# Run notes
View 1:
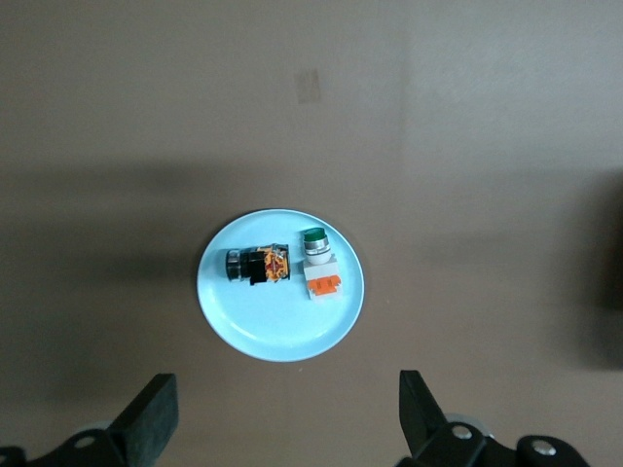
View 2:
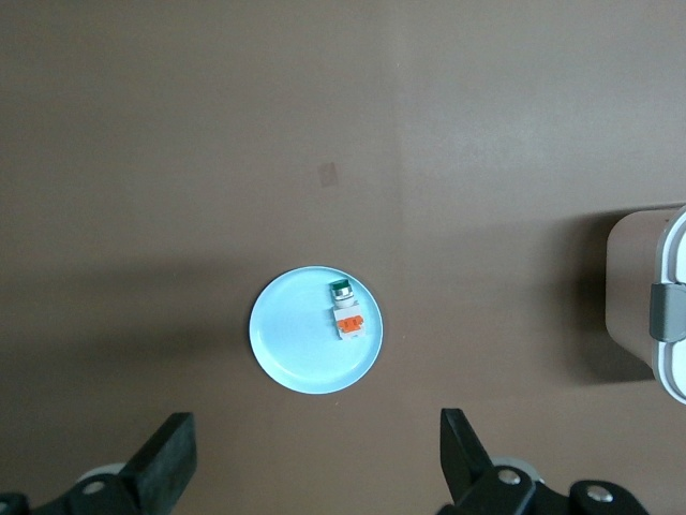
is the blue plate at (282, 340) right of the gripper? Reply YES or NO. NO.
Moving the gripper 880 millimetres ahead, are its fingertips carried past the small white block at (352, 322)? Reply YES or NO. YES.
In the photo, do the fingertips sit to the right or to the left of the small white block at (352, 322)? Left.
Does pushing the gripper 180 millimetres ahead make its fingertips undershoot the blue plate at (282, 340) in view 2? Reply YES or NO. YES.
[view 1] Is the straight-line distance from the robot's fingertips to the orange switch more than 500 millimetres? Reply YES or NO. NO.
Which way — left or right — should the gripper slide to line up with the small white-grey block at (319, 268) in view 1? Right.
